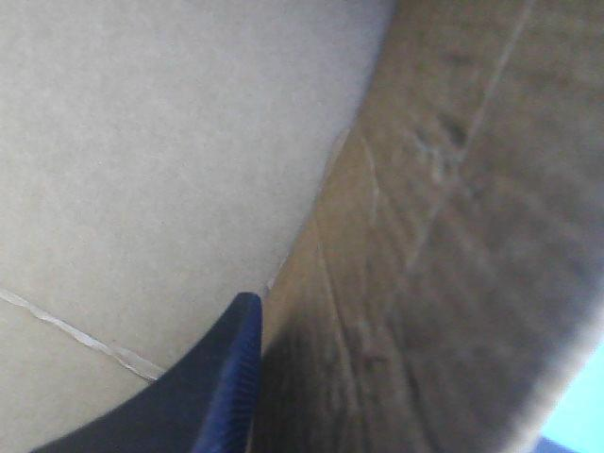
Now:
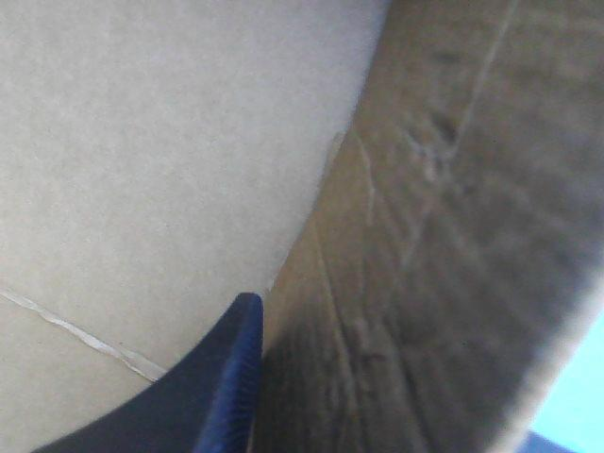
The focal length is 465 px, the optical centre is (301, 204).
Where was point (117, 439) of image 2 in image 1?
on the gripper
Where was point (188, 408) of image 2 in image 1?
on the gripper
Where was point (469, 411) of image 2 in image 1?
on the gripper
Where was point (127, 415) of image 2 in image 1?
on the gripper
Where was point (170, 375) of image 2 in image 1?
on the gripper
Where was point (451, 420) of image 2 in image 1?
on the gripper
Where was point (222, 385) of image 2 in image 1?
on the gripper
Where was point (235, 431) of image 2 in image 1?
on the gripper
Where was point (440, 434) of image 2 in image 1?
on the gripper
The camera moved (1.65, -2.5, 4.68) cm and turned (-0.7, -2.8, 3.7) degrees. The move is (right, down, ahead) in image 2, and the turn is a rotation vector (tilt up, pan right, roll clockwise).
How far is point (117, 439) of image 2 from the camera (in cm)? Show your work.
Same point in image 1: it moves with the camera, so can't triangulate
Estimated depth ≈ 6.0 cm
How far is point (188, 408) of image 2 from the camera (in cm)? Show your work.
Same point in image 1: it moves with the camera, so can't triangulate
Estimated depth ≈ 7.0 cm
